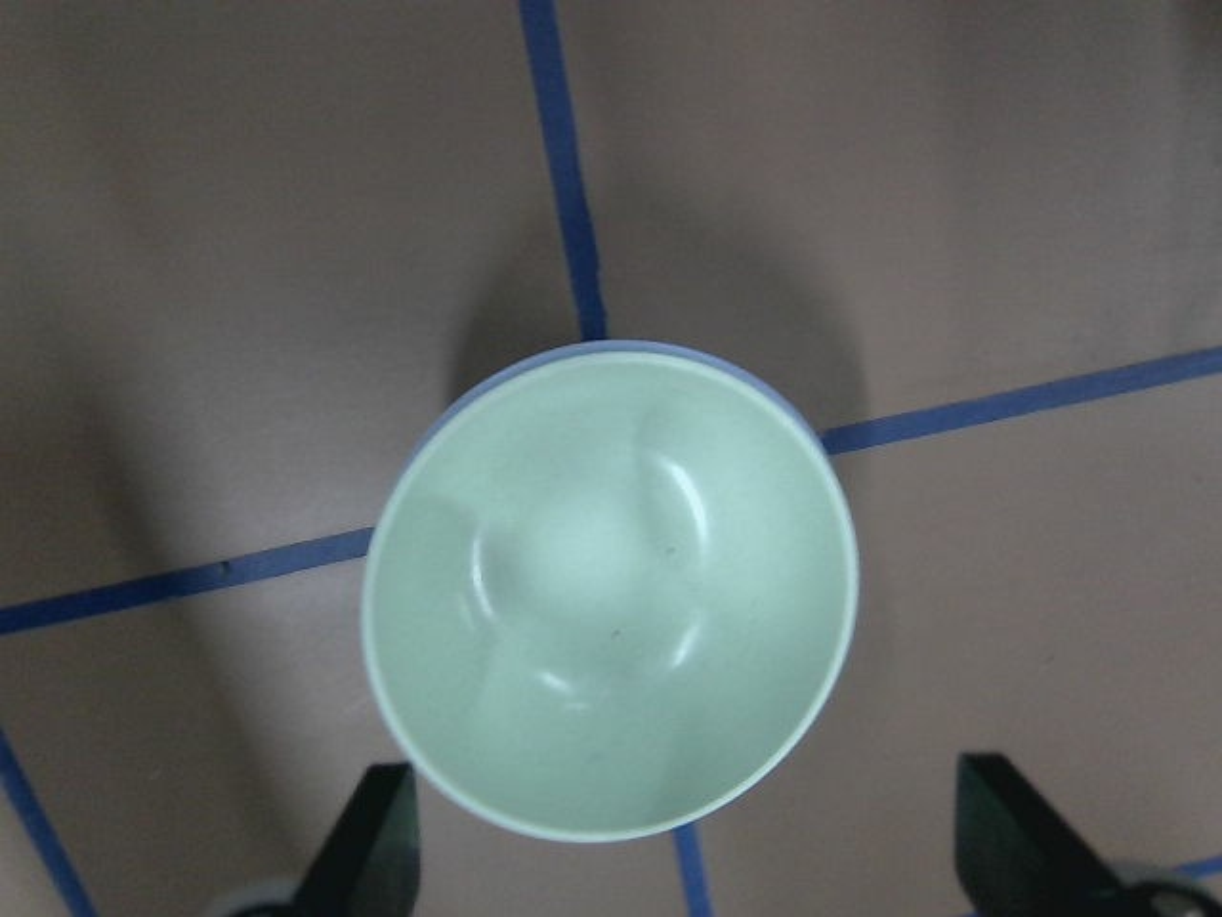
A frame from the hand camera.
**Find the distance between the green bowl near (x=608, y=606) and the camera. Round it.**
12 in

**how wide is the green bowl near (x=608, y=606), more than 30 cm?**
no

